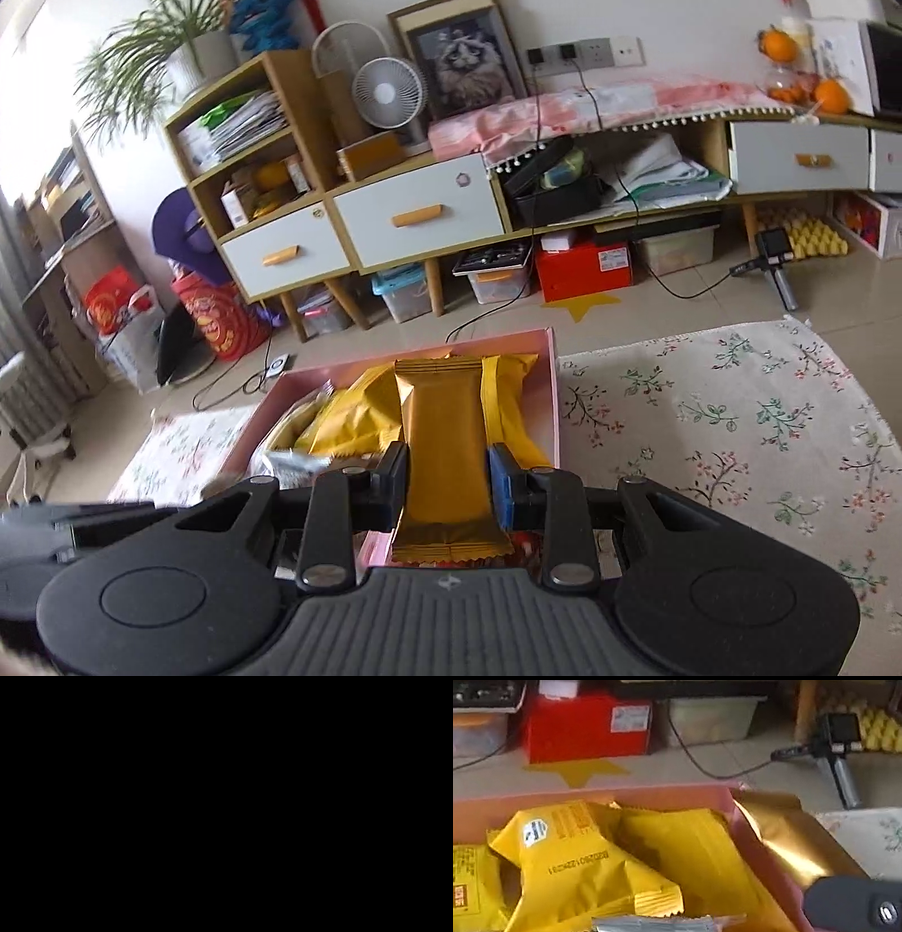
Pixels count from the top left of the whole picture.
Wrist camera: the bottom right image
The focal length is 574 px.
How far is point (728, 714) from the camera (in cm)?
111.6
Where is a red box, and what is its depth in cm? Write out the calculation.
Position in the image: (588, 722)
Endpoints: (524, 730), (651, 725)
Span in pixels = sqrt((651 - 524)^2 + (730 - 725)^2) = 127 px
Actual span ≈ 23.5 cm
Depth = focal length * actual span / span in pixels = 574 * 23.5 / 127 = 106.2 cm
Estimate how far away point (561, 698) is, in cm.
95.9
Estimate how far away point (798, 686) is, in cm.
116.5
